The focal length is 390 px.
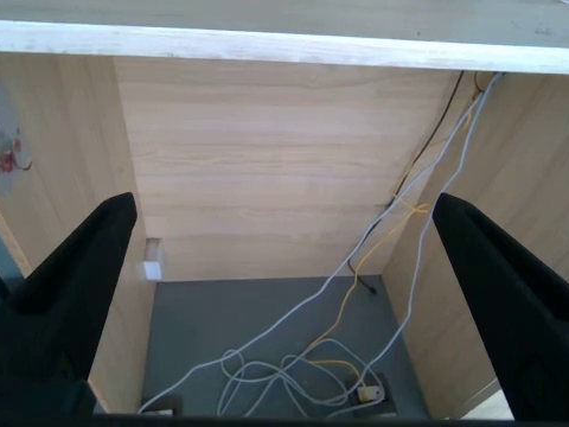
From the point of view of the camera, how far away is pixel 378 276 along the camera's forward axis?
133.4 cm

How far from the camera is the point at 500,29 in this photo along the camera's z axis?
11.95 inches

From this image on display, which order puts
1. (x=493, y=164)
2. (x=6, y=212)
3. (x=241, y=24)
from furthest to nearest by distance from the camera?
(x=493, y=164)
(x=6, y=212)
(x=241, y=24)

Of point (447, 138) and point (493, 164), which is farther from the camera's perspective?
point (447, 138)

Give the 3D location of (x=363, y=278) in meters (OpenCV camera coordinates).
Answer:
(0.258, 0.215, 1.324)

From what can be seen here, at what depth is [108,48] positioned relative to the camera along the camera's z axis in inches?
9.02

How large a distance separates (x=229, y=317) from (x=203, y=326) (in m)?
0.08

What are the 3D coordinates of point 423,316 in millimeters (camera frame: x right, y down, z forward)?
(377, 280, 1101)

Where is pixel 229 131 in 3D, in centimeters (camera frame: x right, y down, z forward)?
(-12.1, -18.0, 87.6)

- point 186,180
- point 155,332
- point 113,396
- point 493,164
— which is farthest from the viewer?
point 155,332

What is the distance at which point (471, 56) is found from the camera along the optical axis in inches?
10.27

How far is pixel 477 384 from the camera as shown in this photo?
91.0cm

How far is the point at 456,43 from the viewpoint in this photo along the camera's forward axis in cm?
25.4

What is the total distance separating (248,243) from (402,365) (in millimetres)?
564

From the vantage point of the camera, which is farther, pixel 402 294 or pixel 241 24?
pixel 402 294

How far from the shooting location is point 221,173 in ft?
3.13

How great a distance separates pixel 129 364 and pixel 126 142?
1.591 feet

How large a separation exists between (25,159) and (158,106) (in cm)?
46.4

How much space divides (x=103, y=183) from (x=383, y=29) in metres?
0.54

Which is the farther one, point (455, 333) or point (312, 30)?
point (455, 333)

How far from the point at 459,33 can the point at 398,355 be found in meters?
1.08

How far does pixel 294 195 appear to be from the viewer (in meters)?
1.04

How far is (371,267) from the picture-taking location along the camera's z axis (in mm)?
1305
